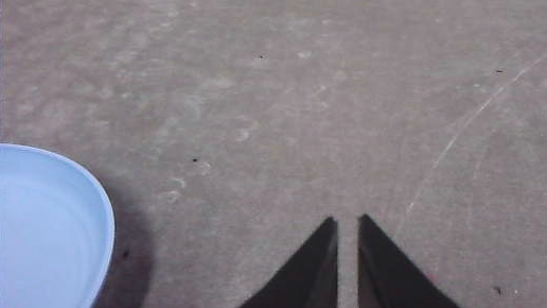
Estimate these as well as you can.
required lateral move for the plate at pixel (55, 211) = Left
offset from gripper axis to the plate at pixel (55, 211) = Left 16 cm, down 8 cm
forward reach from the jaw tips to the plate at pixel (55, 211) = 13 cm
